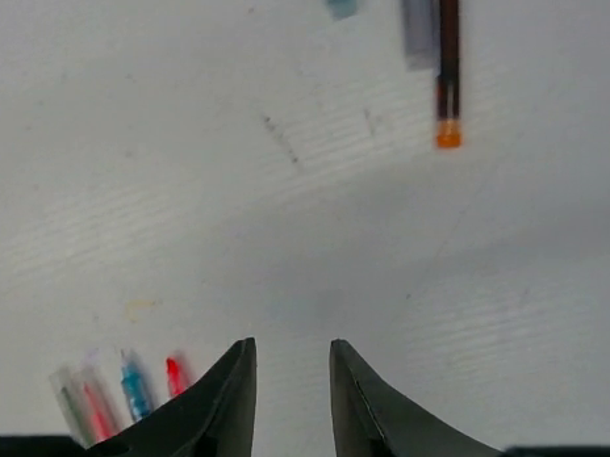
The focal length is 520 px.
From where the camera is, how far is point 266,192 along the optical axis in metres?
0.229

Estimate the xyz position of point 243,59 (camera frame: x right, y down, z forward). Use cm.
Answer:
(-2.6, -7.2, 22.5)

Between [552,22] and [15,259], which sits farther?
[15,259]

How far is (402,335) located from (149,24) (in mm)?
176

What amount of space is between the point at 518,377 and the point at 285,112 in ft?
0.501

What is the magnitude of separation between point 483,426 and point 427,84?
15.0 cm

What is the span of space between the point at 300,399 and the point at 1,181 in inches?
6.91

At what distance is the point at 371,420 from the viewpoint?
0.282ft

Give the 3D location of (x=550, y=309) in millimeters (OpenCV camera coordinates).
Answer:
(104, 34, 218)

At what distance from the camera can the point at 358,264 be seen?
0.743ft

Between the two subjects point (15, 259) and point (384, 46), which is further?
point (15, 259)

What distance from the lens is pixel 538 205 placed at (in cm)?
21.5

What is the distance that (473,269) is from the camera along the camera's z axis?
22.1 cm

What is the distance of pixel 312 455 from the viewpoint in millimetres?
237

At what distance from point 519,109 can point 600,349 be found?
10.7 centimetres

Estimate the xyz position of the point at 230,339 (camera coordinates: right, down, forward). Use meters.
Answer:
(-0.034, 0.052, 0.237)

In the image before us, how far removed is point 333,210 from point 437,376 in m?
0.086

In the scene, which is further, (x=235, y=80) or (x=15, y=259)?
(x=15, y=259)

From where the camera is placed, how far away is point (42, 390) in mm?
251

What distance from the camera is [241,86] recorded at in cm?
22.6

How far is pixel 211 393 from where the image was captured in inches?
3.88
